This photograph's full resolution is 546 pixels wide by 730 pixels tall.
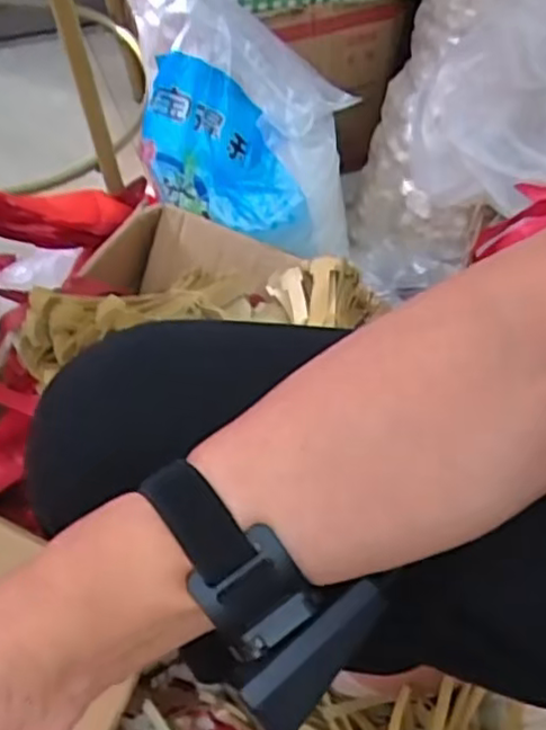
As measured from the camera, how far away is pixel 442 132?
2.447 ft

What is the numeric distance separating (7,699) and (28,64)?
1.206 m

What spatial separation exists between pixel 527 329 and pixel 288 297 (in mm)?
468

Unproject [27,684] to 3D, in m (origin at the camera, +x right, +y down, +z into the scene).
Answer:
(-0.077, 0.100, 0.235)

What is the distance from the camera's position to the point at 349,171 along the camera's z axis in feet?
3.592

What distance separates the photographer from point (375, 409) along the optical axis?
28.1 centimetres

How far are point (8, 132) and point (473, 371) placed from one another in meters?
0.991

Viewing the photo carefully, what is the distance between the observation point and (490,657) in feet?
1.190

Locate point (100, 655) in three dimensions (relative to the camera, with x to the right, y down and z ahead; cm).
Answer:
(-5.8, 9.8, 25.3)

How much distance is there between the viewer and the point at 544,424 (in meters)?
0.294

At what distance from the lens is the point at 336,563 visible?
10.99 inches

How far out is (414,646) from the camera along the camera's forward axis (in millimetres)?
361

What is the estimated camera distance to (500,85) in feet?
2.339

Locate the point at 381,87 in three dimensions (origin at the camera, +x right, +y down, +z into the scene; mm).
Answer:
(145, -372, 991)

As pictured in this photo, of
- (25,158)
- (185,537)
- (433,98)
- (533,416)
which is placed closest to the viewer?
(185,537)

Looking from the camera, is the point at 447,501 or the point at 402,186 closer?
the point at 447,501

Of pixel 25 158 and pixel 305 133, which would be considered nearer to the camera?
pixel 305 133

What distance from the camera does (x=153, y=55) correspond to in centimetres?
85.5

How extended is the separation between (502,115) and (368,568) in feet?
1.916

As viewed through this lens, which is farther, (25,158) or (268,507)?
(25,158)

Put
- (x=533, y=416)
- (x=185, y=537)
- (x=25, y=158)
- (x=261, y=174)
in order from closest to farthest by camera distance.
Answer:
(x=185, y=537) < (x=533, y=416) < (x=261, y=174) < (x=25, y=158)

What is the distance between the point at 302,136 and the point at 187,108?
135mm

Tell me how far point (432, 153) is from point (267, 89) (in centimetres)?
22.2
